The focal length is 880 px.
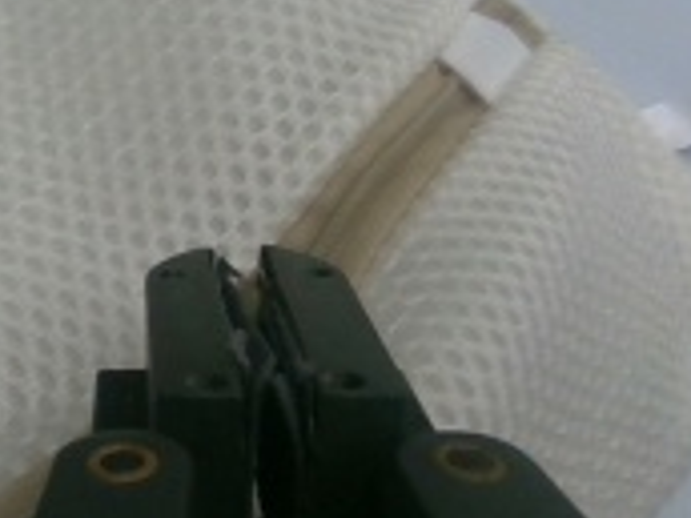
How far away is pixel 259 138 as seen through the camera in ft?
0.430

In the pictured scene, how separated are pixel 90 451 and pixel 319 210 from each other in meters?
0.065

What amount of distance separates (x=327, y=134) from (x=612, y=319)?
4.9 centimetres

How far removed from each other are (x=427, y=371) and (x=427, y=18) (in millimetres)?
78

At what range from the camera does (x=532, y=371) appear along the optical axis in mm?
120

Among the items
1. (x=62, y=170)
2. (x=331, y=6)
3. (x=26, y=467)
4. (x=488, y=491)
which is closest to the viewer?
(x=488, y=491)

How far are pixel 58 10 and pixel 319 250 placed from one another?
5.6 cm

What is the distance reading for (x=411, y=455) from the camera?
0.072m

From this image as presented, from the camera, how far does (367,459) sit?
7.6cm

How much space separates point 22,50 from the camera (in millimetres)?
123

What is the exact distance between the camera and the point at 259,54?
0.140 metres

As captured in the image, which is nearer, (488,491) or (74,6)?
(488,491)

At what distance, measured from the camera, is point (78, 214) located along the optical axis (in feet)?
0.367

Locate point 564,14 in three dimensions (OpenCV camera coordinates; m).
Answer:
(0.044, -0.051, 0.196)

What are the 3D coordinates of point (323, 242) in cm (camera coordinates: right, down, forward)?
(-0.4, -0.2, 12.3)

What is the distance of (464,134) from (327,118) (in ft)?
0.079

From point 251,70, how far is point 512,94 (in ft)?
0.157

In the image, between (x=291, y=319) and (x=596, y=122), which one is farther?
(x=596, y=122)

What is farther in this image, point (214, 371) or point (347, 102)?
point (347, 102)

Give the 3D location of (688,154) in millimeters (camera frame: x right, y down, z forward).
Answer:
(68, -21, 197)

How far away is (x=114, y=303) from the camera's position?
0.106 metres

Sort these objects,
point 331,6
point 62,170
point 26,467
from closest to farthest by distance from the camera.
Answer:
point 26,467 → point 62,170 → point 331,6

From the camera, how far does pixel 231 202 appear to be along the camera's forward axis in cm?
12.3
